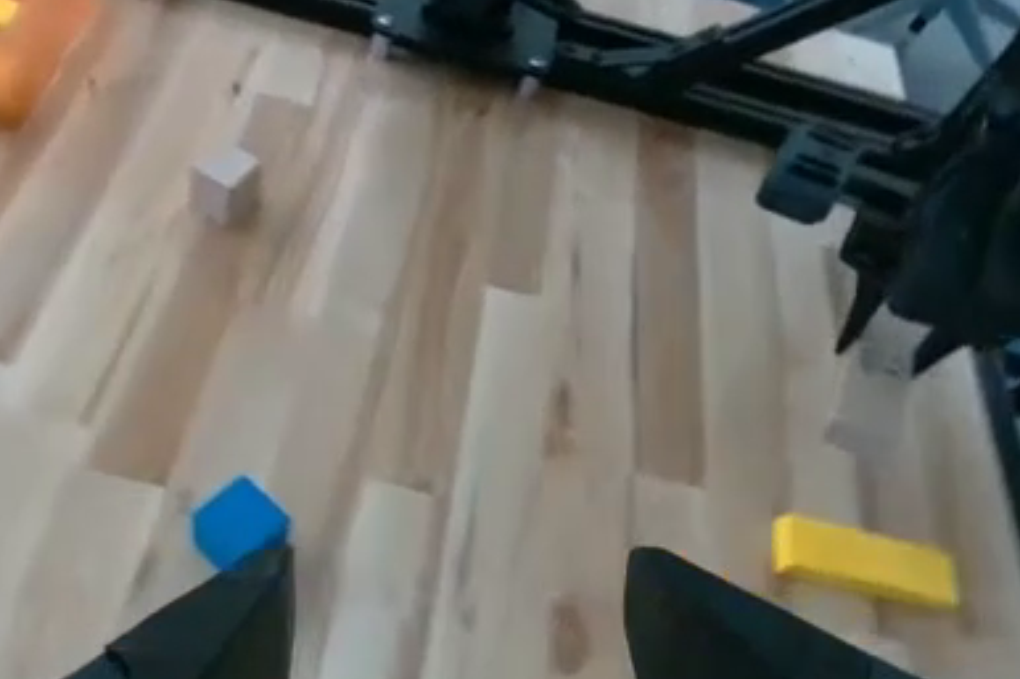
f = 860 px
If someone slid the blue cube seen at x=241, y=524 over to the small wood cube seen at x=228, y=173, would it travel up or down in the frame?
up
is the small wood cube seen at x=228, y=173 less than 71mm across
Yes
right or left: where does the yellow block seen at x=841, y=556 have to go to get to the small wood cube seen at x=228, y=173?
left
Which is it in the photo: is the small wood cube seen at x=228, y=173 up or down from the yellow block seen at x=841, y=556?
up
left or right: which way does the blue cube seen at x=241, y=524 go to reach the yellow block seen at x=841, y=556?
right
